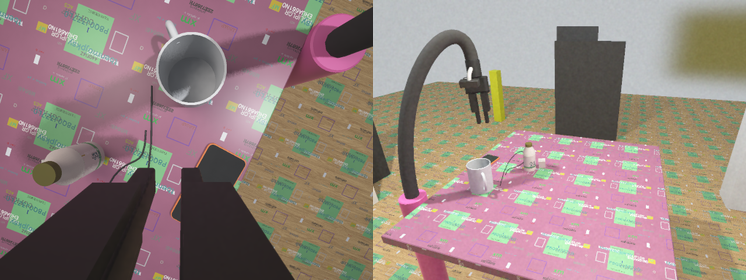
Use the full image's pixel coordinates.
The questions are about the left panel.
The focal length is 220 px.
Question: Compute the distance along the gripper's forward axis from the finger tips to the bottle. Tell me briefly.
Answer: 14.1 centimeters along the approach axis.

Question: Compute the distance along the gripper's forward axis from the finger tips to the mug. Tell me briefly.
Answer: 23.2 centimeters along the approach axis.

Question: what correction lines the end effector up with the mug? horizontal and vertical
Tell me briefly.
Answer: It needs 2.5 centimeters right and 11.9 centimeters up.

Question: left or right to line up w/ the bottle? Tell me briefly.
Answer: Left!

